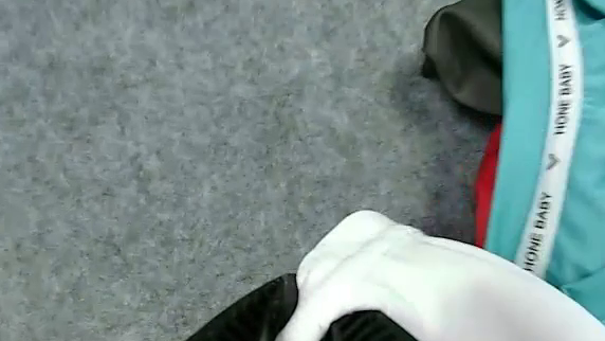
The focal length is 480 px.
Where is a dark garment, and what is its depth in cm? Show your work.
Location: (466, 53)
Endpoints: (462, 0), (463, 104)
Span in the image = sqrt((463 - 462)**2 + (104 - 0)**2) = 104 px
Real span ~ 4.0 cm
Depth = focal length * real span / span in the image = 480 * 4.0 / 104 = 18.5 cm
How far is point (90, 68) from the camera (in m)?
0.202
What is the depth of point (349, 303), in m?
0.121
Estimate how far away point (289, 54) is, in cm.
21.4
